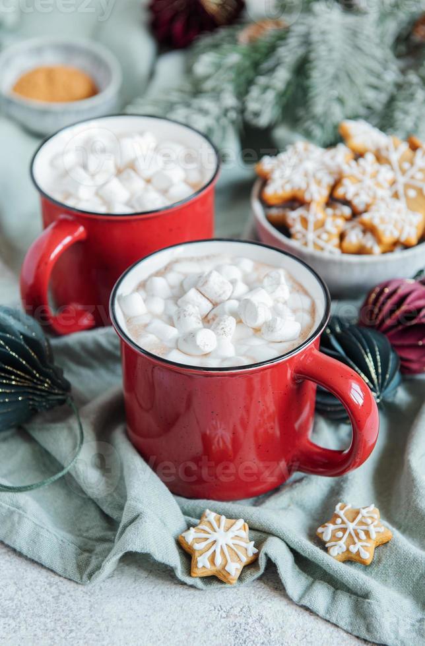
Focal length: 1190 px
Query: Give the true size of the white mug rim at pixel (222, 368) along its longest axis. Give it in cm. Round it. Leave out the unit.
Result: 9
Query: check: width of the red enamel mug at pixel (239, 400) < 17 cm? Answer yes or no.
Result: Yes.
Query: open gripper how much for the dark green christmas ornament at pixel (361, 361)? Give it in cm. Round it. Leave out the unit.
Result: 4
